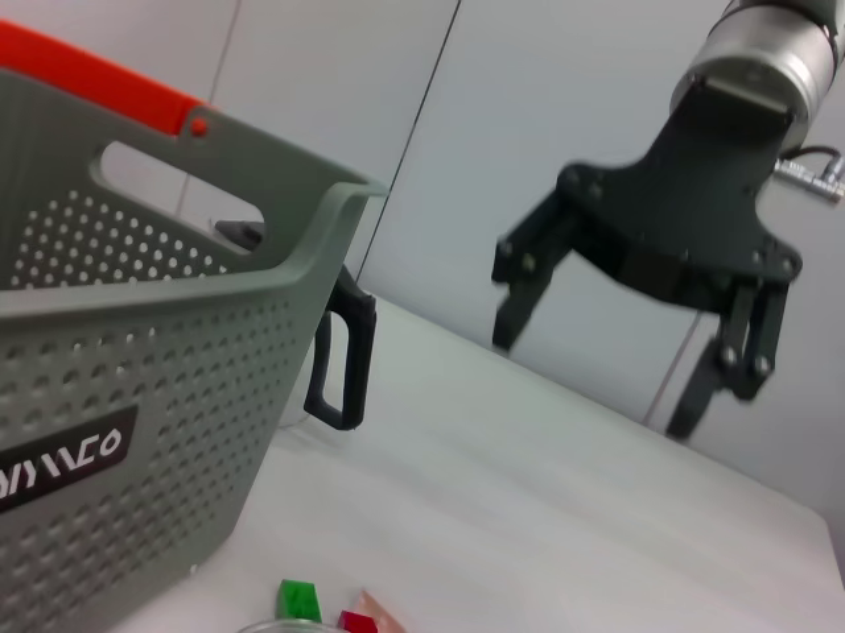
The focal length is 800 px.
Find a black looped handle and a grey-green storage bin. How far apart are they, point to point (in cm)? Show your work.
Black looped handle: at (350, 303), depth ≈ 51.0 cm
Grey-green storage bin: at (153, 342), depth ≈ 24.7 cm
Difference across the image ≈ 4.3 cm
Depth difference = 51.0 − 24.7 = 26.3 cm
Distance = √(difference across the image² + depth difference²) = √(4.3² + 26.3²) = 26.6 cm
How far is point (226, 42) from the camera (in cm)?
61.8
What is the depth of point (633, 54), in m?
0.89
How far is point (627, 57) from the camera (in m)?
0.89
